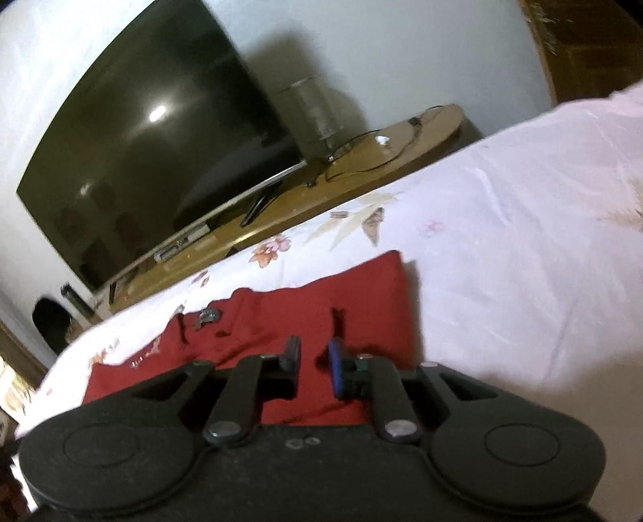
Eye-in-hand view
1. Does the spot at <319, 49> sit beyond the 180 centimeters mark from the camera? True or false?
false
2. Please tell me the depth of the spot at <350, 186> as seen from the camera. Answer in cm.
66.9
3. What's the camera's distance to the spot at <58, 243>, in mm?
1000
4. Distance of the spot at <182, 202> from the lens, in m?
0.885
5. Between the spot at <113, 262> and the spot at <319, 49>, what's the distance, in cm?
114.3
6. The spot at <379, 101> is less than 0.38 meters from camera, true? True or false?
false
